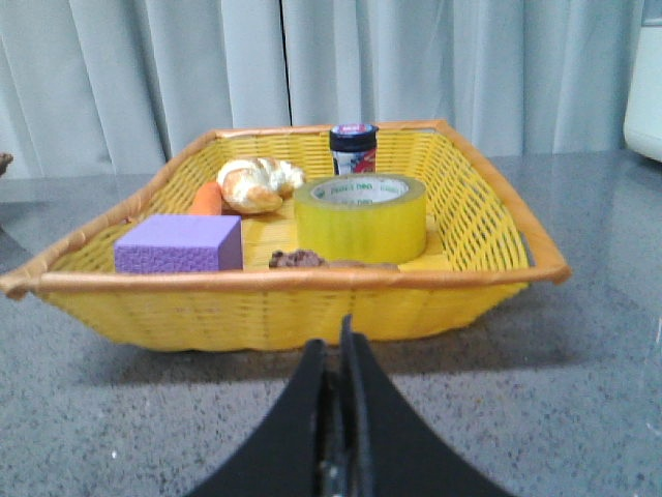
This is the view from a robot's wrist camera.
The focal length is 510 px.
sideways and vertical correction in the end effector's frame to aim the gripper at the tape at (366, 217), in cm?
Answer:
Right by 2.4cm and down by 4.8cm
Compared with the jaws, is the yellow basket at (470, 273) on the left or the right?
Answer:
Right
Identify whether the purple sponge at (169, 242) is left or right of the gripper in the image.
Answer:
Left
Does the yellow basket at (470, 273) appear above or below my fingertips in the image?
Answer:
Above
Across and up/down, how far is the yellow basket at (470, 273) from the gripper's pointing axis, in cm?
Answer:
Right by 6.6cm and down by 3.4cm
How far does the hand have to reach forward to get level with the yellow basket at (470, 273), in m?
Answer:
0.131m
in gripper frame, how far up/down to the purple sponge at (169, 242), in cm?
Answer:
Down by 3.5cm
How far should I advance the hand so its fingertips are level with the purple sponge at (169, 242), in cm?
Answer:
17.3cm
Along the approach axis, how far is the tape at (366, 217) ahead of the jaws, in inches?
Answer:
10.2in
